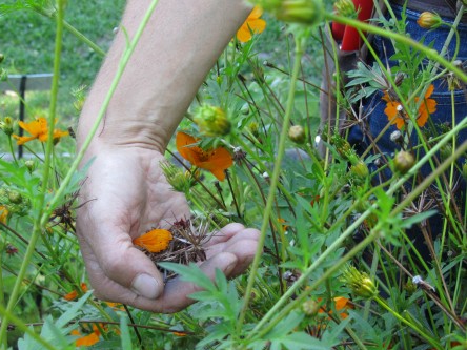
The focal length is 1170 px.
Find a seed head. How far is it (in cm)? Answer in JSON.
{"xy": [359, 283], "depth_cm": 67.6}
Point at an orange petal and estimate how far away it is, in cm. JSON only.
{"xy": [154, 240], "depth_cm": 78.2}
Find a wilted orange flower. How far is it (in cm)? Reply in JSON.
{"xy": [37, 131], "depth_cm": 96.7}
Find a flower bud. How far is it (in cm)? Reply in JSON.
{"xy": [211, 121], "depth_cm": 60.9}
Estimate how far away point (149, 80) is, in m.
0.81
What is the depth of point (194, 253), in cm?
77.7
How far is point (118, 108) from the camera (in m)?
0.81
